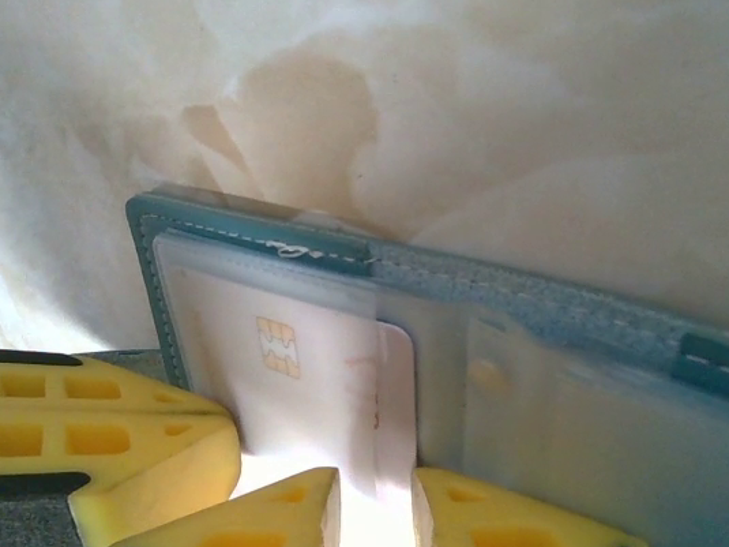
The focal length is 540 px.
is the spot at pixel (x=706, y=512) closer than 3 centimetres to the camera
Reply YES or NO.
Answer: NO.
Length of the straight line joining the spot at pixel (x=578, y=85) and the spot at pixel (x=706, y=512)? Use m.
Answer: Approximately 0.053 metres.
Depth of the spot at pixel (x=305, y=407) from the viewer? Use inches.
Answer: Approximately 3.9 inches.
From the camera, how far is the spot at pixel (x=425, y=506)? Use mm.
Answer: Approximately 76 millimetres.
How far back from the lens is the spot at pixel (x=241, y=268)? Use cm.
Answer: Approximately 9.4 centimetres.
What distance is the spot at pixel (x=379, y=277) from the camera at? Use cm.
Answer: Approximately 7.9 centimetres.
